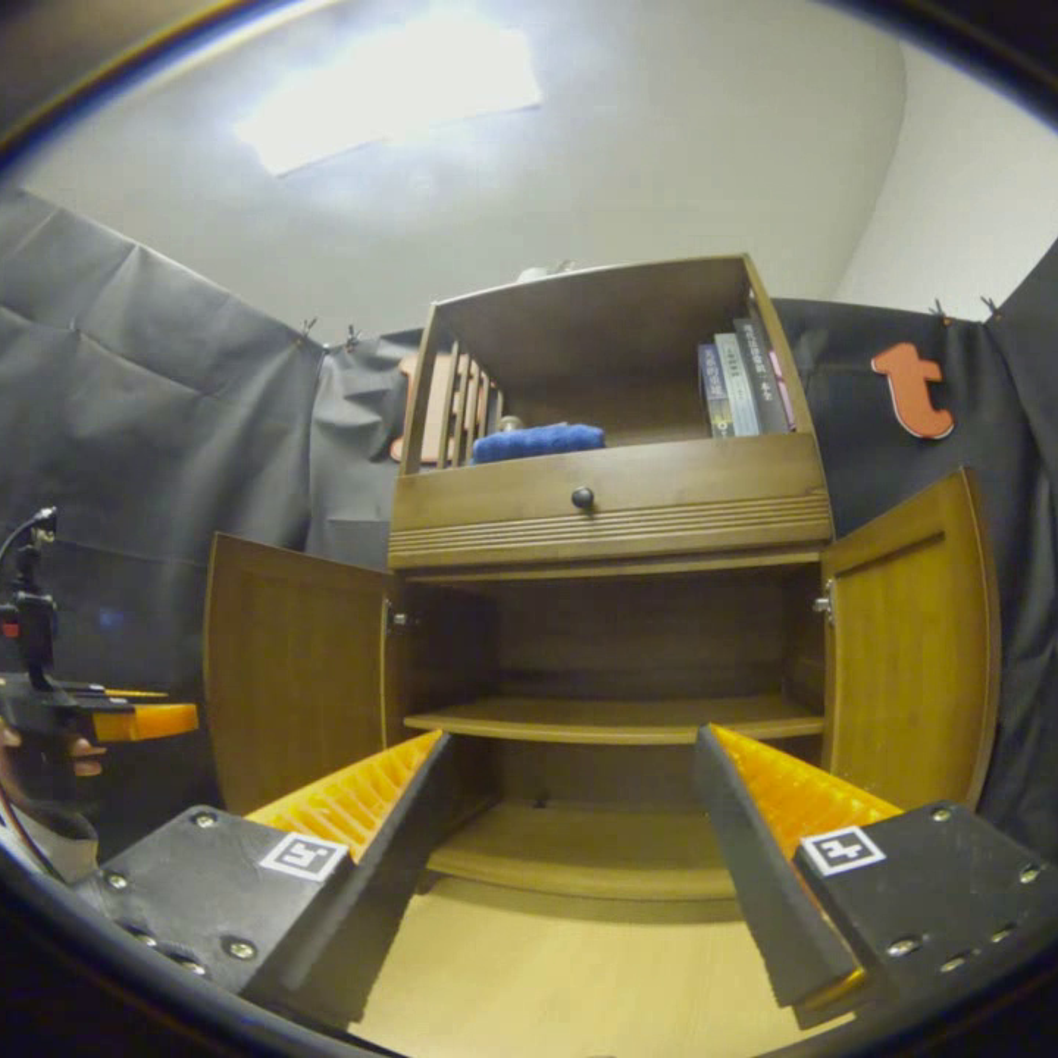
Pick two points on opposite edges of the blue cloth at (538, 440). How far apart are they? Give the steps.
Physical size ≈ 18.8 cm
Edge pixels: (472, 449), (603, 433)
Size in the image = √((603 − 472)² + (449 − 433)²) = 132 px
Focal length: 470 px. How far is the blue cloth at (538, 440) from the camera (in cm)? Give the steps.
Depth = focal length × physical size / size in the image = 470 × 18.8 / 132 = 66.9 cm
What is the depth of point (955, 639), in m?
0.22
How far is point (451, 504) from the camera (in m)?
0.61
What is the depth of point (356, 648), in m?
0.51
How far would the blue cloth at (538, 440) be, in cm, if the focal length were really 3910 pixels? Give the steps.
Depth = focal length × physical size / size in the image = 3910 × 18.8 / 132 = 556.9 cm
